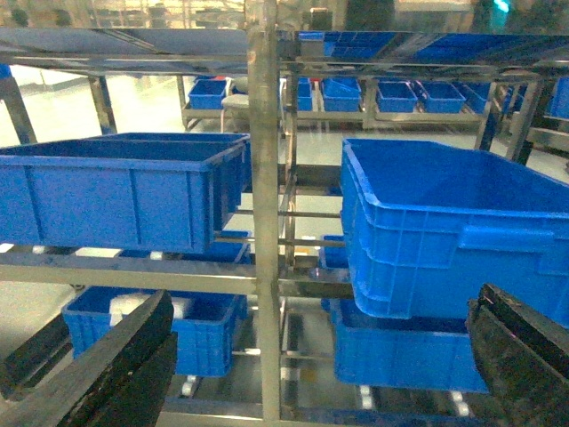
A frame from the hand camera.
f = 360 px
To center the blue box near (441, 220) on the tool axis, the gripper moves 170 mm to the right and 143 mm down.
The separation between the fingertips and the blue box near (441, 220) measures 365 mm.
